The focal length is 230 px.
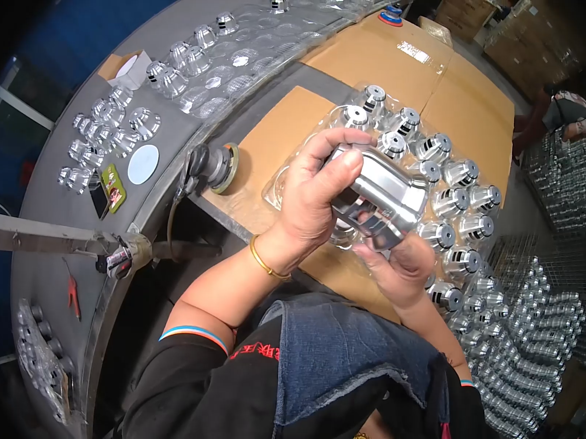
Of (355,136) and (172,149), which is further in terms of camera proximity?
(172,149)

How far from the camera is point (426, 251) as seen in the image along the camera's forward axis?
7.43 inches

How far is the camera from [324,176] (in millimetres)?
162

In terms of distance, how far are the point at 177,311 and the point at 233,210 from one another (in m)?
0.301

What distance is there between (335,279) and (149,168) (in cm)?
56.0

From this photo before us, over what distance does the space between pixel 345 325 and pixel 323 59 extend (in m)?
0.721

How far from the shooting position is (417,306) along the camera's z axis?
21.8 centimetres

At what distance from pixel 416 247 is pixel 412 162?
417 mm

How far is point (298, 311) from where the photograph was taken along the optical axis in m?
0.218

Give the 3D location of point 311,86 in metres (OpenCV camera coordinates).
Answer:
(0.048, -0.397, 0.586)

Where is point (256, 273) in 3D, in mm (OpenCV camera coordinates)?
(-39, 57, 231)

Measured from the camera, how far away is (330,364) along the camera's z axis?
0.159 metres

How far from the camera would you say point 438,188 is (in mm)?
508

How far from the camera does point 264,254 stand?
0.223m

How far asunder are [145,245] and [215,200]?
222 millimetres

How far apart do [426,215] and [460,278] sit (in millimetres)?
208

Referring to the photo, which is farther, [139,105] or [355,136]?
[139,105]

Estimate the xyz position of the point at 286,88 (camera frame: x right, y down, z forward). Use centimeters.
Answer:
(-2.5, -38.2, 58.3)

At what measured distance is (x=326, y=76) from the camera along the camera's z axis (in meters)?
0.588

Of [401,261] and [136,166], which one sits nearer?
[401,261]

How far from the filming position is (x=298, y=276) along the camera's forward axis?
1.630 ft
